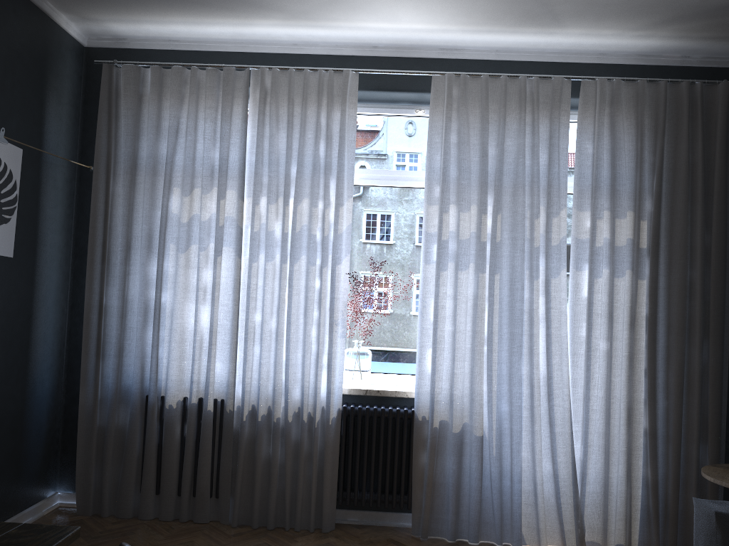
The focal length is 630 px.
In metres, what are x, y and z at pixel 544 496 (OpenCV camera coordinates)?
(1.05, 1.25, 3.69)

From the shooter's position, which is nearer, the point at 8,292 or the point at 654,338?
the point at 8,292

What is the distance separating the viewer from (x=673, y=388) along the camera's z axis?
12.1 ft

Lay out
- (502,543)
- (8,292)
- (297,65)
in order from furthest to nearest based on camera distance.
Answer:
(297,65)
(502,543)
(8,292)

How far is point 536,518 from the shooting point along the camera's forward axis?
3.65m

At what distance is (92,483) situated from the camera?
381 centimetres

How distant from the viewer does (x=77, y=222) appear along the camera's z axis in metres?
4.06

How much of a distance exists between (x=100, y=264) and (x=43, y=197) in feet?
1.64

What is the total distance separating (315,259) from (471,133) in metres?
1.22

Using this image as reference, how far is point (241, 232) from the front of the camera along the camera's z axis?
381 cm

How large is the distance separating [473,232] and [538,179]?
0.49 metres

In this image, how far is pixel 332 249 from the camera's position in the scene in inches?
151

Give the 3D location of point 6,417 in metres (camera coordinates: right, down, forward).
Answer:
(-1.95, 0.73, 3.43)

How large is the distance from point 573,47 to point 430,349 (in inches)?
80.9

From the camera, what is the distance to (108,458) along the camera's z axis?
3.81 meters

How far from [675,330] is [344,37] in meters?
2.65

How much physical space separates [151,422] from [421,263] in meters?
1.89

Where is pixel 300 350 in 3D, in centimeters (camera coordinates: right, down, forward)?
(-38, 41, 381)

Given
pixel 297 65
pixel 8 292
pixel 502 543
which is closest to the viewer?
pixel 8 292

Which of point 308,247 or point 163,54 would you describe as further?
point 163,54

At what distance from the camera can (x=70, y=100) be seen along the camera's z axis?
396cm

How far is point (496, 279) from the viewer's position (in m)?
3.72
